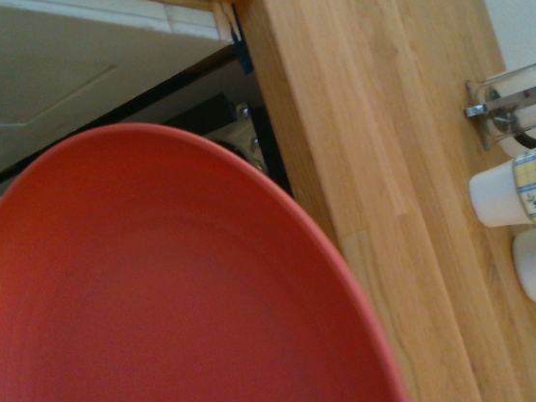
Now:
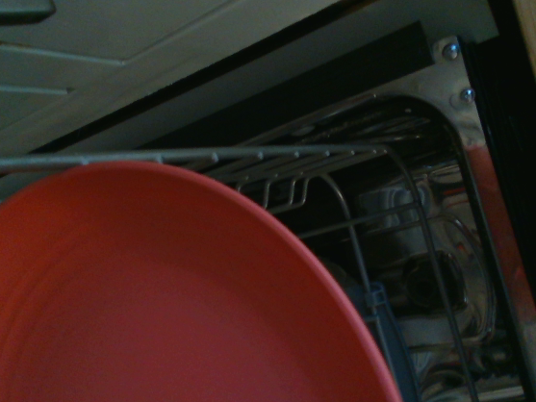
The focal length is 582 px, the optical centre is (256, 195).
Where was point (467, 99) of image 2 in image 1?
[255, 145]
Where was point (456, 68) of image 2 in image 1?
[248, 124]
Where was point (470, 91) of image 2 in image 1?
[256, 140]
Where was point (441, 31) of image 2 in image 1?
[236, 99]
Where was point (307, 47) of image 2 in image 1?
[162, 107]
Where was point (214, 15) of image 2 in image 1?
[70, 99]
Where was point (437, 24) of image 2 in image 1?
[235, 94]
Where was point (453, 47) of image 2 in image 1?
[245, 110]
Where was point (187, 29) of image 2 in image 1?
[56, 107]
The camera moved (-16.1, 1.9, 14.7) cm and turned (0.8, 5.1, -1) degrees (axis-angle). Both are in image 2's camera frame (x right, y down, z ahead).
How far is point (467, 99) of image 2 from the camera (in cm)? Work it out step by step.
Match in image 1: (255, 145)
Lens distortion: small
Without the rotation = (255, 145) rotated by (-0.8, -5.1, 1) degrees = (204, 153)
Parallax in x = 204 - 467 = -263 px
Pixels from centre = 204 - 256 = -52 px
Depth = (focal length * move right - pixels from centre * move ahead) / parallax = (582 * (-16.1) - (-52) * 14.7) / (-263) = (-9370.2 - (-764.4)) / (-263) = -8605.8 / (-263) = 32.7 cm
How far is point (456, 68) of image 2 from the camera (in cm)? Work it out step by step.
Match in image 1: (248, 124)
Lens distortion: small
Without the rotation = (248, 124) rotated by (-0.8, -5.1, 1) degrees = (197, 131)
Parallax in x = 197 - 456 = -259 px
Pixels from centre = 197 - 256 = -59 px
Depth = (focal length * move right - pixels from centre * move ahead) / parallax = (582 * (-16.1) - (-59) * 14.7) / (-259) = (-9370.2 - (-867.3)) / (-259) = -8502.9 / (-259) = 32.8 cm
